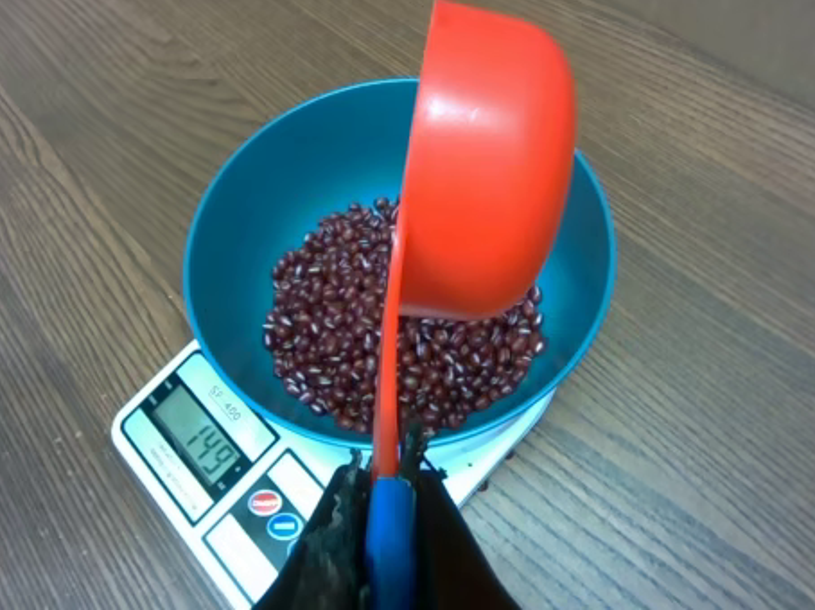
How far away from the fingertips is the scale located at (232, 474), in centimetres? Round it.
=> 20 cm.
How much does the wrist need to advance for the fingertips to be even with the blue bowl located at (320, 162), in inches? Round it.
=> 8 in.
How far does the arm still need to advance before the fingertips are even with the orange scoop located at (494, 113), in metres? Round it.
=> 0.04 m.
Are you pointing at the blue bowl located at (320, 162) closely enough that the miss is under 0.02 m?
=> No.
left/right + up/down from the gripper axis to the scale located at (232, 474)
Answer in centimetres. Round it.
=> Left by 8 cm and down by 12 cm.
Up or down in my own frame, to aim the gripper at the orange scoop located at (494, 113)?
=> Up.
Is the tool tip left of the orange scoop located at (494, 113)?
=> Yes.
